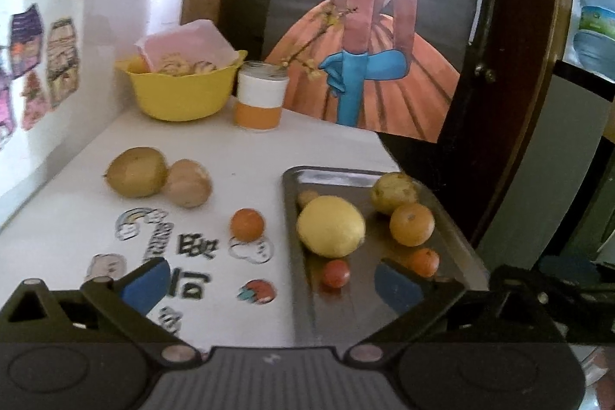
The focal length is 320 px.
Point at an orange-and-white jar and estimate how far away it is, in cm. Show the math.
Pixel: (259, 97)
Endpoints: (258, 129), (264, 63)
Size in the image = √((264 - 258)² + (129 - 63)²) = 66 px
True size ≈ 11.4 cm
Distance from the camera = focal length × true size / size in the image = 320 × 11.4 / 66 = 55.3 cm
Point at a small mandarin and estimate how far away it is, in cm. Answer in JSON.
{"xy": [424, 262], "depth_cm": 27.3}
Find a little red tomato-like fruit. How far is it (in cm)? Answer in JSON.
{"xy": [335, 273], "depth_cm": 25.8}
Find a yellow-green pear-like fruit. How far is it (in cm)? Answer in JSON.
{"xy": [392, 192], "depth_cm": 34.0}
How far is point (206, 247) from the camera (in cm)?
28.6
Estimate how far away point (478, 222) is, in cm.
85.7
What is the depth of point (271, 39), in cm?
79.4
